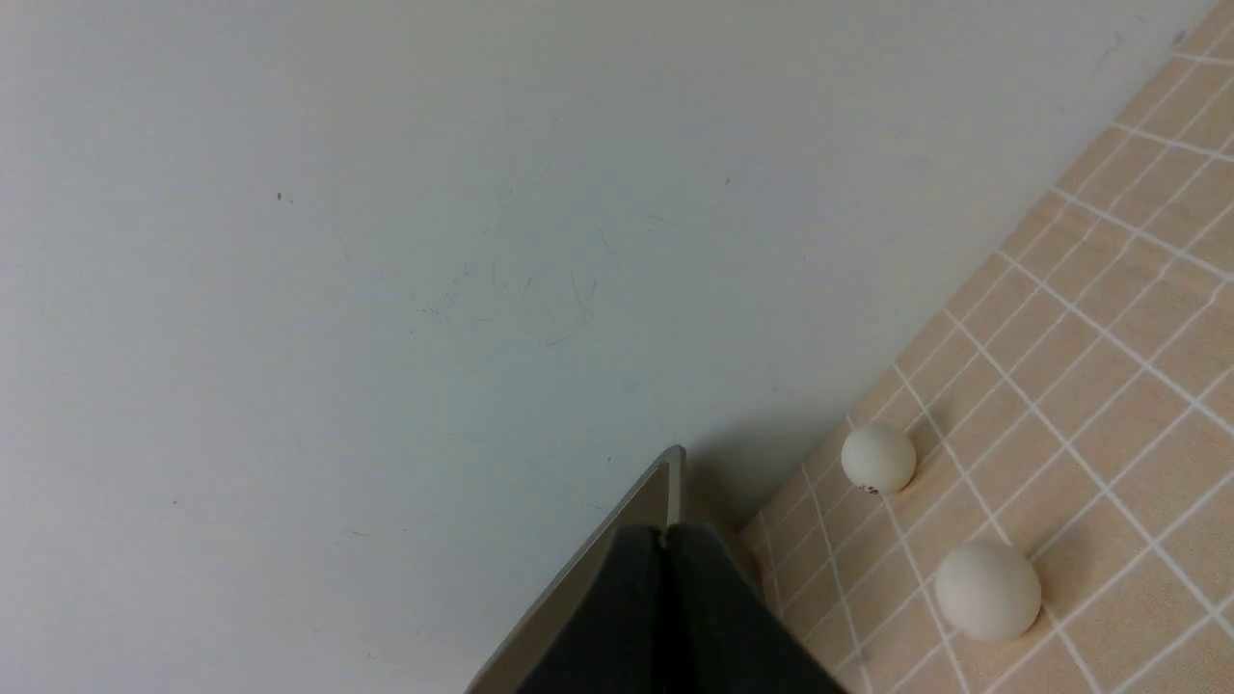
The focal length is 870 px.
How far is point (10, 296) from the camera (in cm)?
60.1
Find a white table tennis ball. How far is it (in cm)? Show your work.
Pixel: (987, 586)
Edges: (988, 541), (988, 640)
Apparent size = 640 - 541 = 99 px
Real size ≈ 3.8 cm
Distance from the camera = focal length × real size / apparent size = 870 × 3.8 / 99 = 33.4 cm
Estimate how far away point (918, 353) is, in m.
0.57
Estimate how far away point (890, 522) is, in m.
0.48
